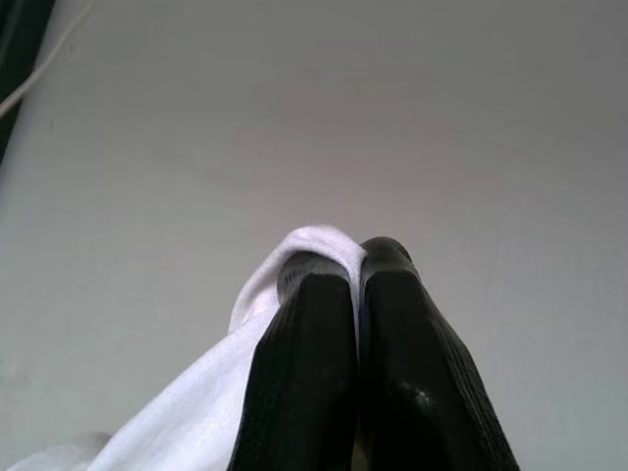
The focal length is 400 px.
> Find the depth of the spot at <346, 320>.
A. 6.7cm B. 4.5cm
A
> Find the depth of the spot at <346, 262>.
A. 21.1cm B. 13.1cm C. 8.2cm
C
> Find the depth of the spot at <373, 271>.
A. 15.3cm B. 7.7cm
B
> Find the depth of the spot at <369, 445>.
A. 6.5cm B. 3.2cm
A
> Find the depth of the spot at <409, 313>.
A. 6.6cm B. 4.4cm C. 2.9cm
A
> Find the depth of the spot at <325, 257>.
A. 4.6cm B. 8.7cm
B
